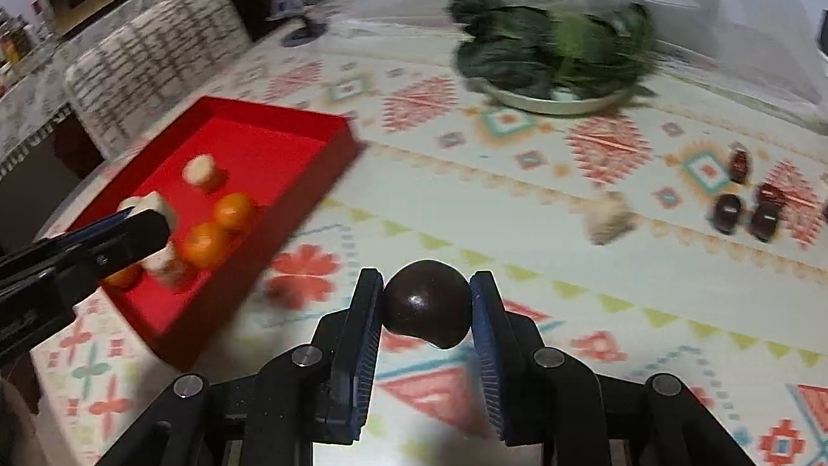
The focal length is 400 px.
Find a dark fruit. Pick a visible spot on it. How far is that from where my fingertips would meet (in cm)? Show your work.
Where the fingertips would meet: at (425, 288), depth ≈ 12.9 cm
Dark fruit: at (428, 301), depth ≈ 10.6 cm
Ahead = object depth - fingertip depth = 10.6 - 12.9 = -2.3 cm
Right of the fingertips ≈ 0.1 cm
Down from the fingertips ≈ -0.3 cm
Distance = √(ahead² + right² + down²) = √((-2.3)² + 0.1² + (-0.3)²) = 2.3 cm
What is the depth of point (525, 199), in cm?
27.4
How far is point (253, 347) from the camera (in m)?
0.218
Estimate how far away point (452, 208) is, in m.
0.279
